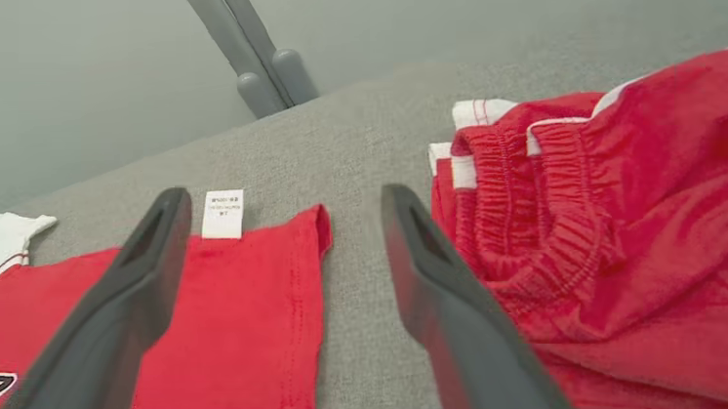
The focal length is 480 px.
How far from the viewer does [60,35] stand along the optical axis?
565 millimetres

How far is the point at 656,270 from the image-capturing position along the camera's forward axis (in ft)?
0.610

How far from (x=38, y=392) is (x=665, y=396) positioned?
0.195 m

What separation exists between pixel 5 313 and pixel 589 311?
1.172ft

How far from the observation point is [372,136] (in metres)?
0.323

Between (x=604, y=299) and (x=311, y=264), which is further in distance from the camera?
(x=311, y=264)

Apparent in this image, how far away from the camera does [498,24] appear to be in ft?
2.201

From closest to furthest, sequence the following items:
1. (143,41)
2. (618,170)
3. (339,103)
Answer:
(618,170), (339,103), (143,41)

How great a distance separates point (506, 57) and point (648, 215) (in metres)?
0.163

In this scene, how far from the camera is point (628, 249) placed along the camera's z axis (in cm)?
19.8

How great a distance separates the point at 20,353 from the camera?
0.285m

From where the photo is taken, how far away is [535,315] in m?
0.189

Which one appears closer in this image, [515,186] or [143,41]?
[515,186]

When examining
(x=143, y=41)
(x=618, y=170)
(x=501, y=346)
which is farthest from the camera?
(x=143, y=41)

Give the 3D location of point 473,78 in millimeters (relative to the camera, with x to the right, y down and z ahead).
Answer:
(72, -84, 331)

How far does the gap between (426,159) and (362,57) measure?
42.8 cm

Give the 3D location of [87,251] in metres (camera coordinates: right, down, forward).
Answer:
(-0.206, 0.037, 0.336)

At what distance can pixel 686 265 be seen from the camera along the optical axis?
18.5cm

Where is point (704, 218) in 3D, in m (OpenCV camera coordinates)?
(0.119, 0.004, 0.195)

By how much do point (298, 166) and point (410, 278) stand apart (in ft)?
0.802

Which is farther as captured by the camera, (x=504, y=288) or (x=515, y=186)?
(x=515, y=186)

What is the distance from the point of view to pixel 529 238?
0.737ft

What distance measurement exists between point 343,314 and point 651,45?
0.234 m
